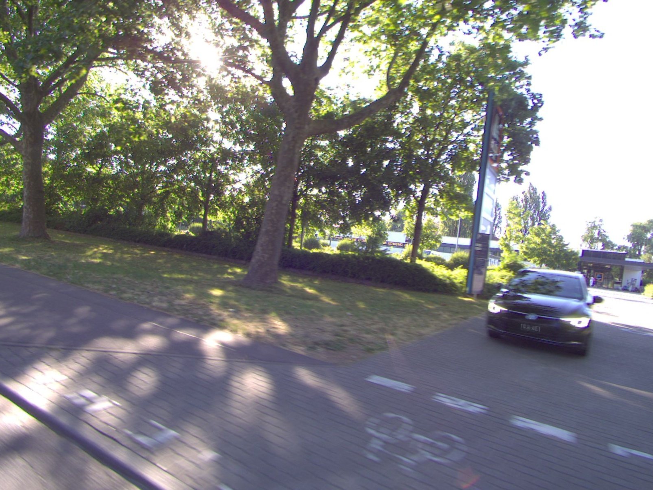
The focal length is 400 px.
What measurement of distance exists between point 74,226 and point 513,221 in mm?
34853

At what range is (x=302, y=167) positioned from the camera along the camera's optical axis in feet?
59.9

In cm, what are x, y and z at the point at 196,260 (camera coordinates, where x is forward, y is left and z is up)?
(2026, 651, -74)

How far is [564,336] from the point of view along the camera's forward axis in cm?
688

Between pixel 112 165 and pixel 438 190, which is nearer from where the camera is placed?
pixel 438 190

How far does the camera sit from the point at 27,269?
32.7 feet

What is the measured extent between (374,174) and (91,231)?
2130cm

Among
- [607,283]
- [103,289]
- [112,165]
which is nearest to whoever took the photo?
[103,289]

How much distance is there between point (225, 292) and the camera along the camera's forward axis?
969 centimetres

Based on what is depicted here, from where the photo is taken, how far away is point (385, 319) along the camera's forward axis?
8324 mm

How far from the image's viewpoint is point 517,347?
24.3 feet

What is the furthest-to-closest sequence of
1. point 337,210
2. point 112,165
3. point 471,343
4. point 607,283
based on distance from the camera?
1. point 607,283
2. point 112,165
3. point 337,210
4. point 471,343

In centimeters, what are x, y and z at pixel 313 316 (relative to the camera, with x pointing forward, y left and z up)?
(769, 26, -132)

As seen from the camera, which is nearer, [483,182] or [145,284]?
[145,284]

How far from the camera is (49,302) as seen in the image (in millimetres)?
6524

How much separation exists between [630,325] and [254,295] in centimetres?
1177

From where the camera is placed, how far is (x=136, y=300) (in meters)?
7.51

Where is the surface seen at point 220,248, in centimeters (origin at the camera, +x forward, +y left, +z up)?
(2159, 570, -18)

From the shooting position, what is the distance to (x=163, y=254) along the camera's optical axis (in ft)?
71.1

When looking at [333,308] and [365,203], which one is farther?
[365,203]

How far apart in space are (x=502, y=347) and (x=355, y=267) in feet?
34.3

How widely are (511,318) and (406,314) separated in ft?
9.27

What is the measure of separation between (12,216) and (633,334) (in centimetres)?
4274
